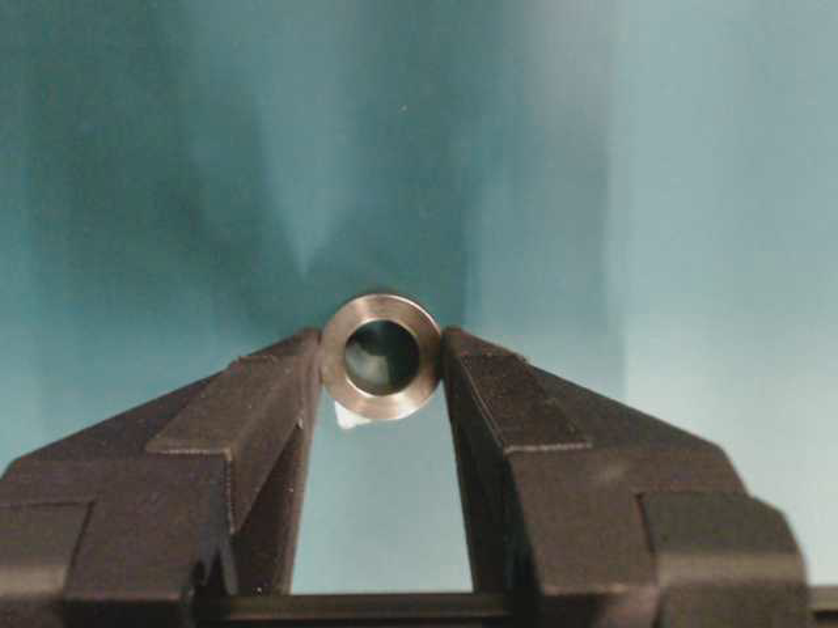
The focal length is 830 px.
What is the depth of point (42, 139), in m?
0.152
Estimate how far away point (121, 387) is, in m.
0.158
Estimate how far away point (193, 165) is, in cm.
15.2
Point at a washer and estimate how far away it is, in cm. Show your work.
Location: (381, 407)
Edge pixels: (370, 295), (392, 418)
Apparent size = √((392 − 370)² + (418 − 295)²) = 125 px
True size ≈ 2.5 cm
Distance from the camera = focal length × true size / apparent size = 830 × 2.5 / 125 = 16.6 cm
